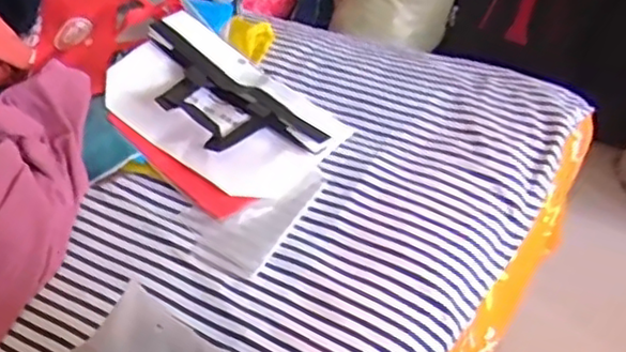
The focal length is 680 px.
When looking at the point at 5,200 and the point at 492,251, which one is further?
the point at 492,251

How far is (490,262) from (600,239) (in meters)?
0.729

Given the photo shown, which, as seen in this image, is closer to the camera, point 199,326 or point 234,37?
point 199,326

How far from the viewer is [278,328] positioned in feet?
2.589

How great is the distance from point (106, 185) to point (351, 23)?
116.9cm

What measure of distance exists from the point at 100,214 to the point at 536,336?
104.6 centimetres

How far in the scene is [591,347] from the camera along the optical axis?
156.4cm

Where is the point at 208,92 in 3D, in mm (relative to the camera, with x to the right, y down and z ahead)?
(-162, -126, 1054)

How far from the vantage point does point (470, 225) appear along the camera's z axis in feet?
3.108

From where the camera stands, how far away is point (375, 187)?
982 mm

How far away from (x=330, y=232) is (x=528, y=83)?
0.437m

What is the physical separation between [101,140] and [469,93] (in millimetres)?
564

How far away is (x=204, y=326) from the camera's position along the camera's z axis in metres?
0.787

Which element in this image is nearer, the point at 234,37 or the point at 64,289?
the point at 64,289

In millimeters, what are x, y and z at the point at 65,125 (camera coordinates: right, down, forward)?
(-361, -75, 971)

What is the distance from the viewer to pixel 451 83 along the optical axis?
115.0 cm

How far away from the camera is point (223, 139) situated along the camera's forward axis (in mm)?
977

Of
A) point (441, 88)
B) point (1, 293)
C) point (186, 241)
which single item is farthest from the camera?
point (441, 88)

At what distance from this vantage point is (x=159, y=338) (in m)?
0.656

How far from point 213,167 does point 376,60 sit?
1.245ft

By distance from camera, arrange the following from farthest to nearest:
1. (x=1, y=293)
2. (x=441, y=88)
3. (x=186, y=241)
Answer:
(x=441, y=88) > (x=186, y=241) > (x=1, y=293)

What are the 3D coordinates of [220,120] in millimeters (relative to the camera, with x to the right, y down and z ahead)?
(-139, -82, 1028)

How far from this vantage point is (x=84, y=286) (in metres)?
0.819
